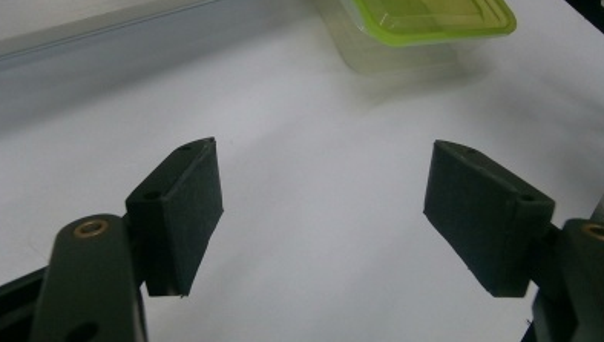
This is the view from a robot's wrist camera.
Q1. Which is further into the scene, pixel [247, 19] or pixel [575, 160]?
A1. pixel [575, 160]

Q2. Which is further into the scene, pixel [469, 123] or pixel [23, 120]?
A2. pixel [469, 123]

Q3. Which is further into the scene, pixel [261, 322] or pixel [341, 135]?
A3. pixel [341, 135]

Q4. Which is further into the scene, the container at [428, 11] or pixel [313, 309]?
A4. the container at [428, 11]

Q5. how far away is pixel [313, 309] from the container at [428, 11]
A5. 21.5 cm

